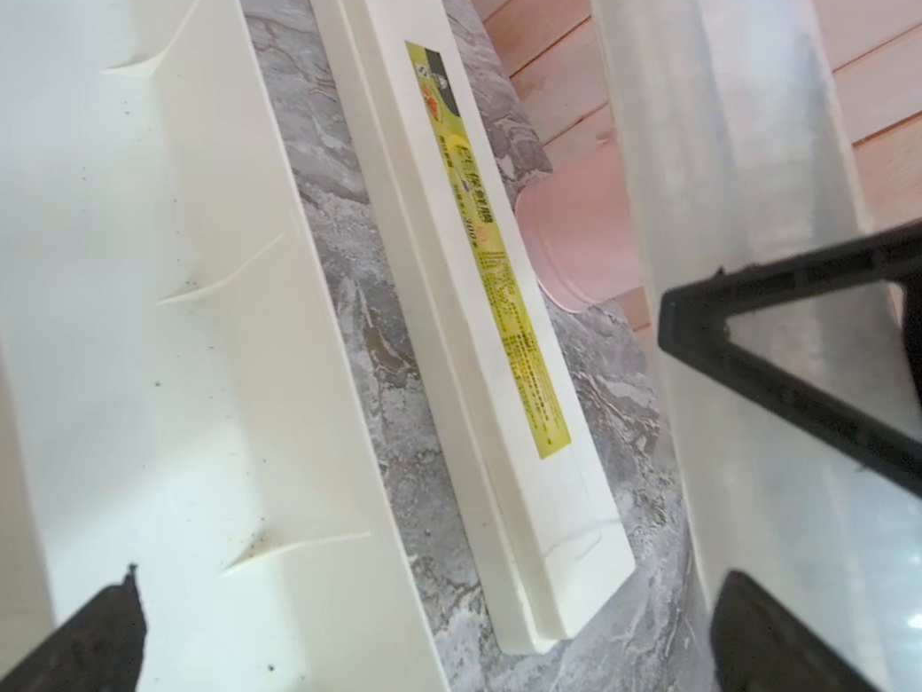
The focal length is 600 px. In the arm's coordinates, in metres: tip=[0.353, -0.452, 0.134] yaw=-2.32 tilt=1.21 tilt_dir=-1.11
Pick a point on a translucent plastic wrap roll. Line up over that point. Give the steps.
Translucent plastic wrap roll: pixel (721, 89)
Going straight down, the gripper lands at: (139, 641)
Error right in the image ≈ 0.064 m
Error up in the image ≈ 0.119 m
Image right, in the arm's axes = (cos(yaw), sin(yaw)) = (cos(-2.32), sin(-2.32)) = (-0.681, -0.732)
Image up, in the arm's axes = (-sin(yaw), cos(yaw)) = (0.732, -0.681)
Move = error right * image right + error up * image up = 0.064 * (-0.681, -0.732) + 0.119 * (0.732, -0.681) = (0.044, -0.128) m
Goal = tip + move = (0.353, -0.452) + (0.044, -0.128) = (0.397, -0.580) m
Distance to move = sqrt(0.044^2 + (-0.128)^2) = 0.135 m
Lined up to begin with (within 0.02 m)? 0.135 >= 0.02, so no
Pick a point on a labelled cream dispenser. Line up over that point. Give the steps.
Labelled cream dispenser: pixel (474, 271)
Going straight down, the gripper lands at: (139, 641)
Error right in the image ≈ 0.108 m
Error up in the image ≈ 0.145 m
Image right, in the arm's axes = (cos(yaw), sin(yaw)) = (cos(-2.32), sin(-2.32)) = (-0.681, -0.732)
Image up, in the arm's axes = (-sin(yaw), cos(yaw)) = (0.732, -0.681)
Move = error right * image right + error up * image up = 0.108 * (-0.681, -0.732) + 0.145 * (0.732, -0.681) = (0.033, -0.178) m
Goal = tip + move = (0.353, -0.452) + (0.033, -0.178) = (0.386, -0.630) m
Distance to move = sqrt(0.033^2 + (-0.178)^2) = 0.181 m
Lined up to begin with (within 0.02 m)? 0.181 >= 0.02, so no
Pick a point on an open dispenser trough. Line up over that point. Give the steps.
Open dispenser trough: pixel (68, 136)
Going straight down, the gripper lands at: (139, 641)
Error right in the image ≈ -0.062 m
Error up in the image ≈ 0.134 m
Image right, in the arm's axes = (cos(yaw), sin(yaw)) = (cos(-2.32), sin(-2.32)) = (-0.681, -0.732)
Image up, in the arm's axes = (-sin(yaw), cos(yaw)) = (0.732, -0.681)
Move = error right * image right + error up * image up = -0.062 * (-0.681, -0.732) + 0.134 * (0.732, -0.681) = (0.140, -0.046) m
Goal = tip + move = (0.353, -0.452) + (0.140, -0.046) = (0.493, -0.498) m
Distance to move = sqrt(0.140^2 + (-0.046)^2) = 0.147 m
Lined up to begin with (within 0.02 m)? 0.147 >= 0.02, so no
